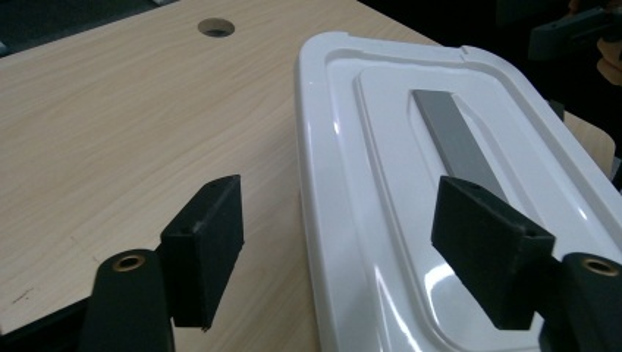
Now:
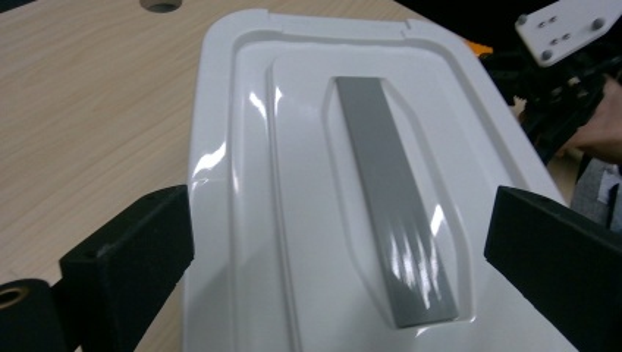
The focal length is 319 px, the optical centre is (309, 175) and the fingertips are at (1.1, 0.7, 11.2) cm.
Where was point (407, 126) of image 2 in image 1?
[479, 132]
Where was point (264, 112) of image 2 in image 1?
[357, 114]
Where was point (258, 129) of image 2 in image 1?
[355, 126]
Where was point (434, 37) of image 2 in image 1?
[489, 61]
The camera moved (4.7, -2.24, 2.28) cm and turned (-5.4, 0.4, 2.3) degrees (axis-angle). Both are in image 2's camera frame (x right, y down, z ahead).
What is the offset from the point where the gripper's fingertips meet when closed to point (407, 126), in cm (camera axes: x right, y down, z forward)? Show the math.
In image 1: (479, 132)
Lens distortion: small
With the camera's turn undone = (479, 132) rotated by (5.4, -0.4, -2.3) degrees = (477, 94)
Disparity in x = 477 − 407 = 70 px
Pixels from centre = 477 − 309 = 168 px
Depth = (focal length × move right − pixels from centre × move ahead) ÷ disparity = (319 × 4.7 − 168 × 2.28) ÷ 70 = (1499.3 − 383.04) ÷ 70 = 1116.26 ÷ 70 = 15.9 cm
Right of the camera = (x − centre x) × depth ÷ focal length = (407 − 309) × 15.9 ÷ 319 = 4.9 cm
Down from the camera = (y − centre y) × depth ÷ focal length = (126 − 175) × 15.9 ÷ 319 = -2.4 cm
From the fingertips = (right, down, depth) − fingertips = (4.9, -2.4, 15.9) − (1.1, 0.7, 11.2) = (3.8, -3.1, 4.7) cm
If I closed now, would that point be between the fingertips? no
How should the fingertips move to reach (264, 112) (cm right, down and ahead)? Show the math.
In image 1: (357, 114)
Lens distortion: small
With the camera's turn undone = (357, 114) rotated by (5.4, -0.4, -2.3) degrees = (353, 80)
Disparity in x = 353 − 264 = 89 px
Pixels from centre = 353 − 309 = 44 px
Depth = (focal length × move right − pixels from centre × move ahead) ÷ disparity = (319 × 4.7 − 44 × 2.28) ÷ 89 = (1499.3 − 100.32) ÷ 89 = 1398.98 ÷ 89 = 15.7 cm
Right of the camera = (x − centre x) × depth ÷ focal length = (264 − 309) × 15.7 ÷ 319 = -2.2 cm
Down from the camera = (y − centre y) × depth ÷ focal length = (112 − 175) × 15.7 ÷ 319 = -3.1 cm
From the fingertips = (right, down, depth) − fingertips = (-2.2, -3.1, 15.7) − (1.1, 0.7, 11.2) = (-3.3, -3.8, 4.5) cm
If I closed now, would that point be between the fingertips? no
